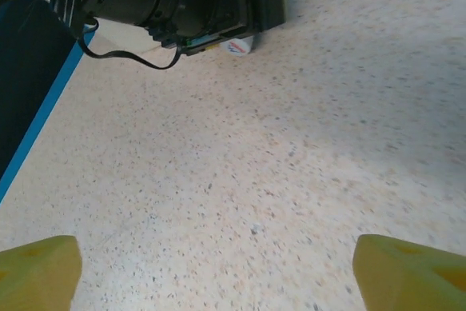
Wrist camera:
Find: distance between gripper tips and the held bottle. About 26.7 cm.
